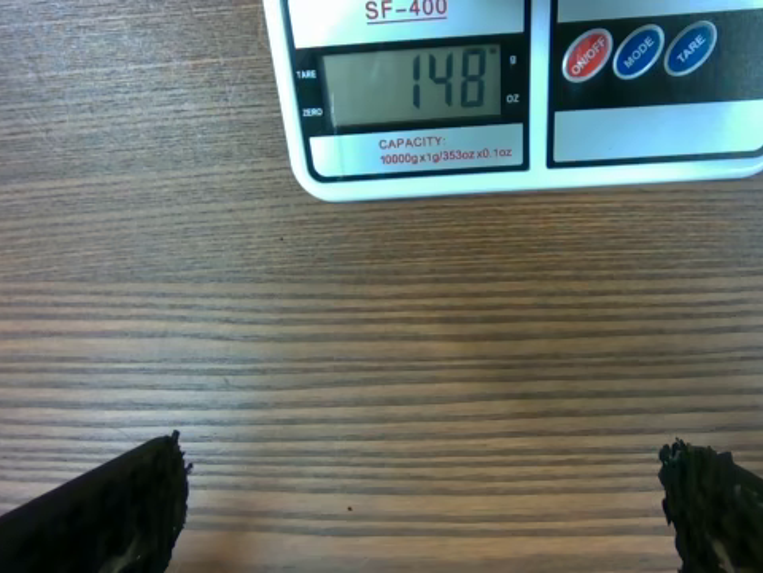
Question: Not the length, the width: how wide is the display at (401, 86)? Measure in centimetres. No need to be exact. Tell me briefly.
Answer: Edge to edge, the display at (401, 86) spans 2 centimetres.

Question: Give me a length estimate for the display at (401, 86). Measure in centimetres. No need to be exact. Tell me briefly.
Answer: The real-world length of the display at (401, 86) comes to approximately 5 centimetres.

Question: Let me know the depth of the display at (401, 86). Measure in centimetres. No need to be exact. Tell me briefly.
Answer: The range from the camera to the display at (401, 86) is 15 centimetres.

